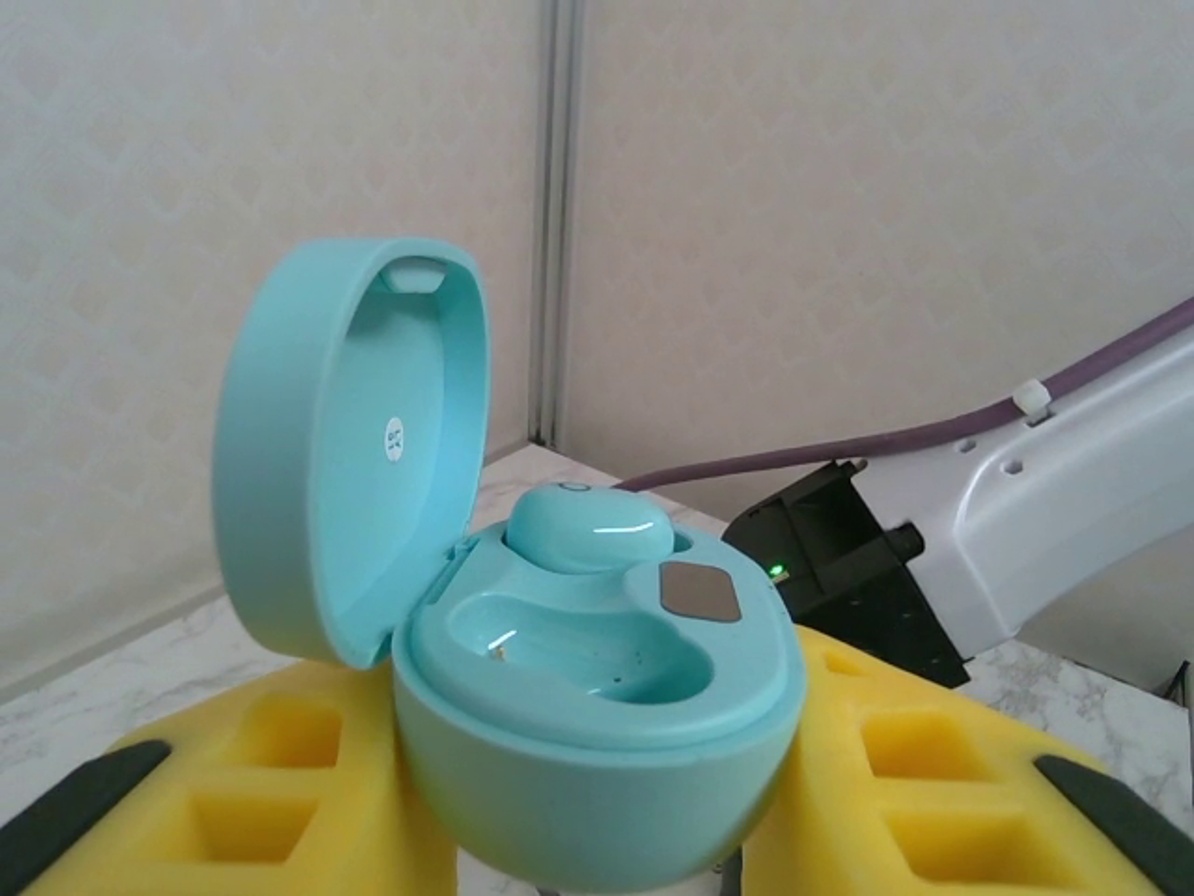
Pushing the seated teal earbud to the charging case near (597, 712) moves it, in depth from the camera, closer
Along the image's vertical axis, the charging case near (597, 712) is displaced from the seated teal earbud in this direction: down.
